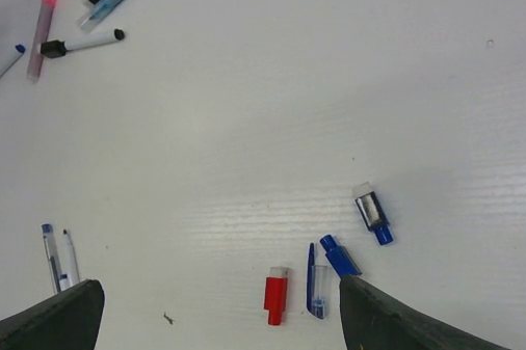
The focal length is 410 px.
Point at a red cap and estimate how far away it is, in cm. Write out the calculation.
Pixel: (277, 281)
Opposite edges: (273, 324), (277, 267)
Size in the image = √((277 − 273)² + (324 − 267)²) = 57 px
Physical size ≈ 4.0 cm
Distance = focal length × physical size / size in the image = 410 × 4.0 / 57 = 28.8 cm
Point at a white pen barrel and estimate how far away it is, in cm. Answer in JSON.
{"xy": [112, 35], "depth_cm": 37.9}
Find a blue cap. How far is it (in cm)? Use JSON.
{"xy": [343, 266], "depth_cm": 26.1}
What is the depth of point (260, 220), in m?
0.304
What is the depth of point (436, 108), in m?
0.251
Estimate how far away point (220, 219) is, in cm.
32.0
